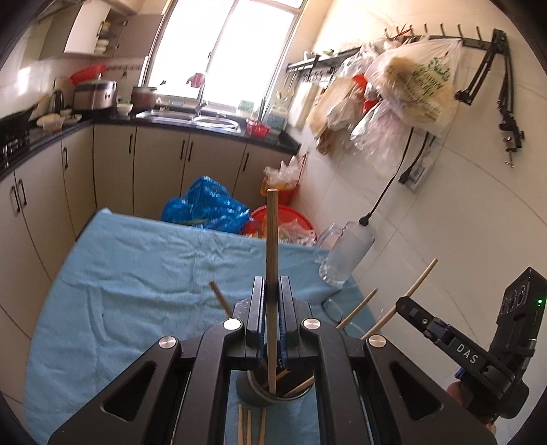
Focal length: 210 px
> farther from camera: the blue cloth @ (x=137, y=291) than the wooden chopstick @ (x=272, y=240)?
yes
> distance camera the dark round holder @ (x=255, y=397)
approximately 20.0 centimetres
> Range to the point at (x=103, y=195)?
approximately 118.3 centimetres
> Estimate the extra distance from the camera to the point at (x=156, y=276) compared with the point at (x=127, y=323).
approximately 9.8 centimetres
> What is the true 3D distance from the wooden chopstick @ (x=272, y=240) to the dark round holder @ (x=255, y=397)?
approximately 22.6 centimetres
